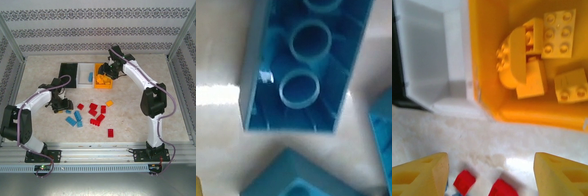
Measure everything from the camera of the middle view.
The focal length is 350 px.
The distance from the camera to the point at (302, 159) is 15.2 centimetres.
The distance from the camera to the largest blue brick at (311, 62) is 11.6 centimetres.
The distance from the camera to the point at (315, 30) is 10.7 centimetres.
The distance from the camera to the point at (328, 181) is 15.5 centimetres.
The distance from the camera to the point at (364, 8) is 10.2 centimetres.
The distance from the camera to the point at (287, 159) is 14.7 centimetres.
